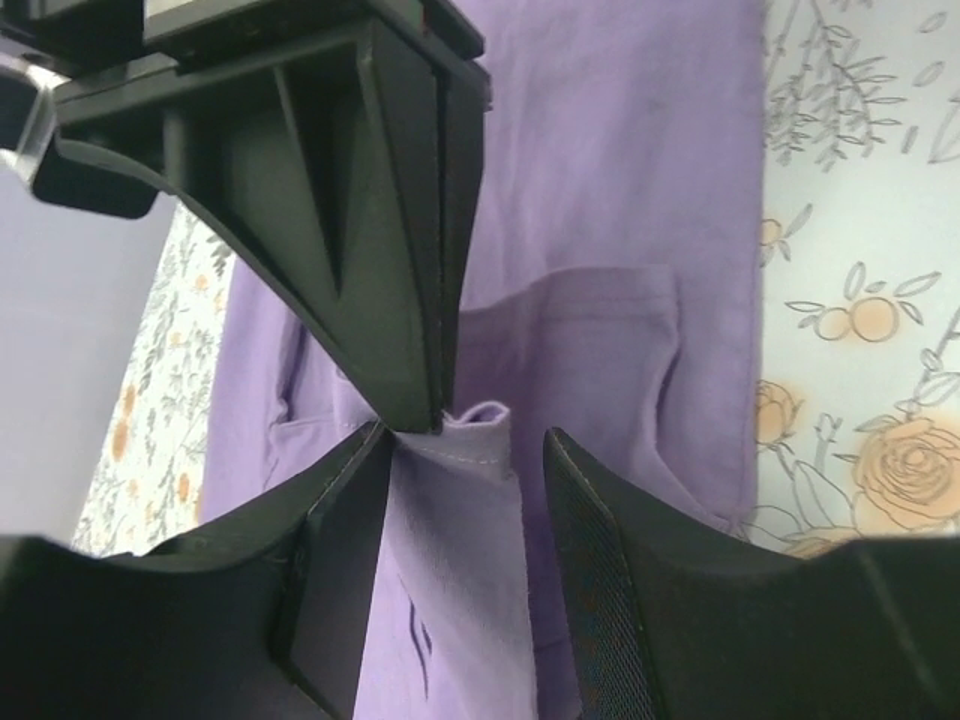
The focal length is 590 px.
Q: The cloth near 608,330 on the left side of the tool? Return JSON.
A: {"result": false}
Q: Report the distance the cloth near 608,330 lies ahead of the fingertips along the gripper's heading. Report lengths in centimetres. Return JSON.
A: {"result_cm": 6.9}
